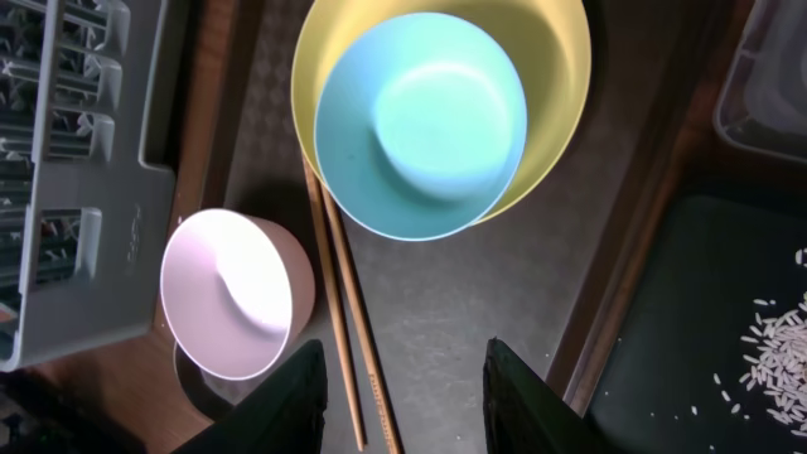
Q1. Teleop question: on the wrist feed, do I drive up or down to aim at the yellow plate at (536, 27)?
A1. Up.

Q2. What is the two-direction offset between the gripper axis and the light blue bowl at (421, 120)?
A2. 1.3 centimeters to the right and 2.3 centimeters up.

Q3. Ignoring left-right and up-down, how far ahead of the fingers along the gripper's pointing direction is the light blue bowl?
A3. About 19.6 centimeters.

Q4. How far away along the pointing direction is the small white cup from the gripper fingertips?
A4. About 21.2 centimeters.

Q5. The small white cup right of the gripper? Reply YES or NO.
A5. NO.

